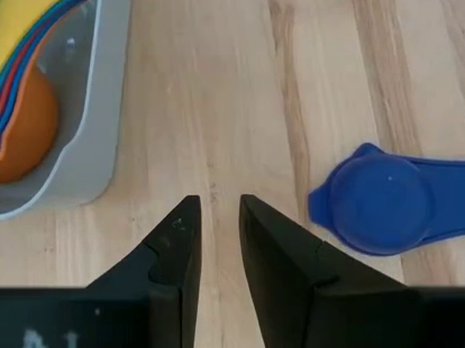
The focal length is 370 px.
Question: Suppose a hand presses on the camera-view left side of the blue measuring cup at x=437, y=204 and shoves it sideways; will the blue measuring cup at x=437, y=204 go away from the gripper or toward the gripper?
Answer: away from the gripper

Question: Stitching this image onto the left end of a panorama, would the blue measuring cup at x=437, y=204 sit nearer the stitch line than the far edge?
Answer: yes

